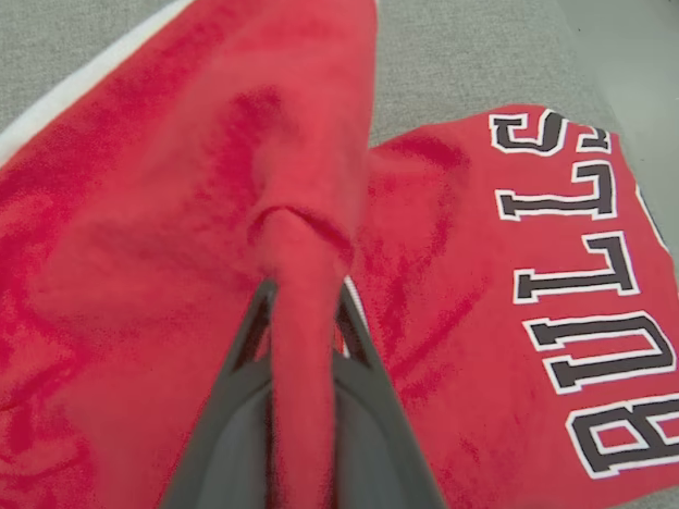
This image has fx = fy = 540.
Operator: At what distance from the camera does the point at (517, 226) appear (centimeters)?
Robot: 21.2 centimeters
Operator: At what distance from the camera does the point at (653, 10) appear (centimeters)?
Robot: 74.8 centimeters
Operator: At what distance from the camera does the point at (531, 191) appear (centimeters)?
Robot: 22.0 centimeters
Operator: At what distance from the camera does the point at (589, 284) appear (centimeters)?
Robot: 21.7 centimeters
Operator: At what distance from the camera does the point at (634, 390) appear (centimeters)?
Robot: 20.6 centimeters
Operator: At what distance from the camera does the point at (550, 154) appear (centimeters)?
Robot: 23.1 centimeters
